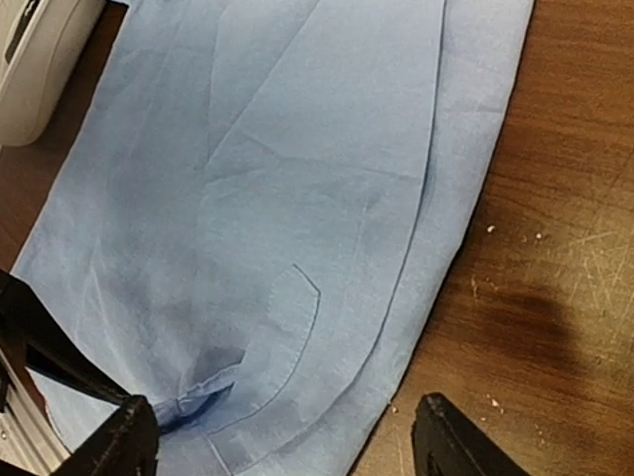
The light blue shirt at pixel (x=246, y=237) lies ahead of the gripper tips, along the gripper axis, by 6in.
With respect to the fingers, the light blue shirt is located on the left.
